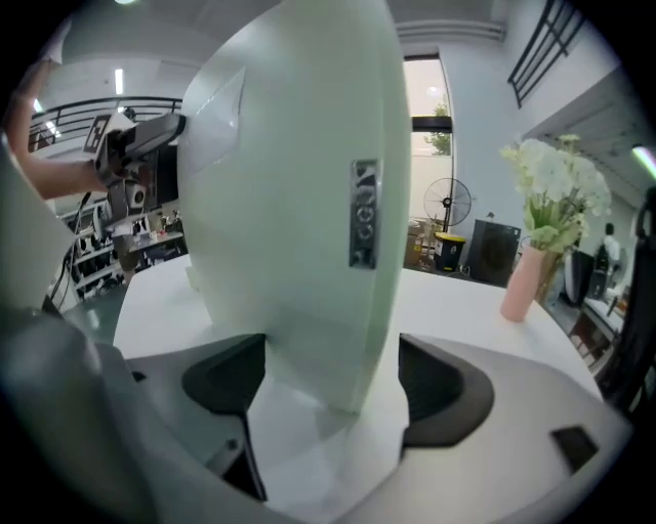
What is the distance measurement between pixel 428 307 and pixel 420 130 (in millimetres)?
3572

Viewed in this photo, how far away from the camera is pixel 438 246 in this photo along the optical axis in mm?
2045

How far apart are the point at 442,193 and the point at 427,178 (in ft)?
1.456

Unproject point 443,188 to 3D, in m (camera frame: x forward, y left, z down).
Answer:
(2.228, -2.054, -1.227)

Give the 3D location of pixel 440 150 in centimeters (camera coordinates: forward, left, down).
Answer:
(216.3, -211.4, -200.9)

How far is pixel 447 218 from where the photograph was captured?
224.1 cm

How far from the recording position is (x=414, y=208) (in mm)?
2759

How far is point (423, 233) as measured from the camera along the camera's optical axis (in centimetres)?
220.7

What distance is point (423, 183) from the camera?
252.6 cm

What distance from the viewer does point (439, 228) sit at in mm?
2363

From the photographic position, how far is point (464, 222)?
209.8 cm

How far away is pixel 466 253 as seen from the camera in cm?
205.7

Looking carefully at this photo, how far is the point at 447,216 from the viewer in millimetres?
2226

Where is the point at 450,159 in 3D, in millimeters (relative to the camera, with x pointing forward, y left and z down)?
(2110, -2273, -1829)
